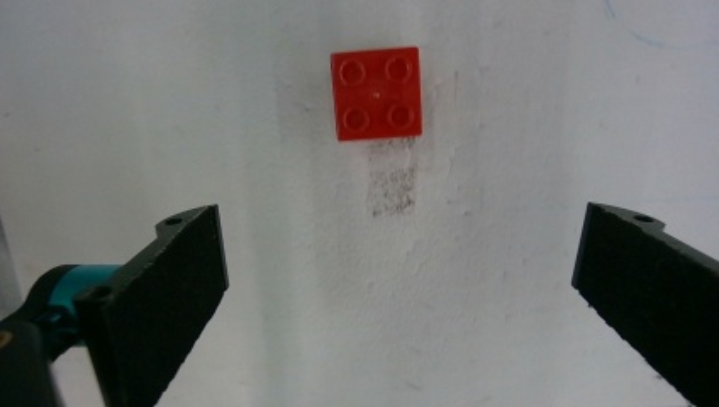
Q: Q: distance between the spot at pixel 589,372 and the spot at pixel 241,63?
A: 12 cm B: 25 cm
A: B: 25 cm
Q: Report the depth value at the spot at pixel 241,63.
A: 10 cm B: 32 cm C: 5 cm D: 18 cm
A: D: 18 cm
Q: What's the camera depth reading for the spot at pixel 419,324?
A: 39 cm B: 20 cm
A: B: 20 cm
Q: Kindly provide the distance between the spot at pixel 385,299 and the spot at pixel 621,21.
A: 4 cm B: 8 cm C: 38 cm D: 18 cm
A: D: 18 cm
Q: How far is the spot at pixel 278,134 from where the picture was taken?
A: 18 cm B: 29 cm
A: A: 18 cm
